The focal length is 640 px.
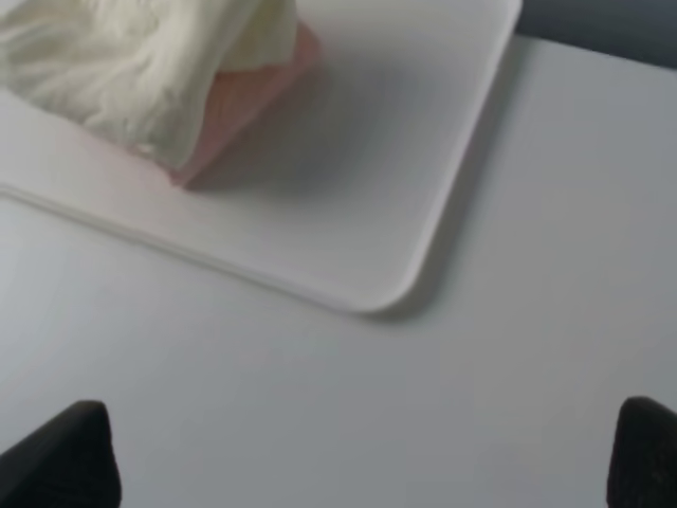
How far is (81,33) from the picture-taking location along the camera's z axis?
1.202ft

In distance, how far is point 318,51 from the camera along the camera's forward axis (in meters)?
0.432

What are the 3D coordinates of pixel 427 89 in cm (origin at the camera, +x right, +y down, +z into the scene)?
(5.7, -10.9, 42.2)

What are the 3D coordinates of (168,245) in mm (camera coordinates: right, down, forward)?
(-106, -7, 400)

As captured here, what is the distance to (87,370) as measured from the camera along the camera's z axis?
1.243ft

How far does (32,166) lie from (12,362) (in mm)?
127

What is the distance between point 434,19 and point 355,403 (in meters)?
0.259

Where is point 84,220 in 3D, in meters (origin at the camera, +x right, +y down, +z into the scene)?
(-0.161, -0.022, 0.408)

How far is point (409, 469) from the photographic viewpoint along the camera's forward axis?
0.350 m

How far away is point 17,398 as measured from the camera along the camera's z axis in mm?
377

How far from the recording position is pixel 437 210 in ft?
1.293

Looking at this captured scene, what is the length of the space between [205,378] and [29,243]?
14.4 centimetres

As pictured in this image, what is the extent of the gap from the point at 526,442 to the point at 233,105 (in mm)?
259

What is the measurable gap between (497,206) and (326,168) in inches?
4.29

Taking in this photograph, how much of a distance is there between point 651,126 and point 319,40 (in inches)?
8.60

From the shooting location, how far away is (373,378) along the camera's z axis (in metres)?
0.366

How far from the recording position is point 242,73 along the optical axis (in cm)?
39.5

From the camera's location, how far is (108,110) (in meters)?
0.346
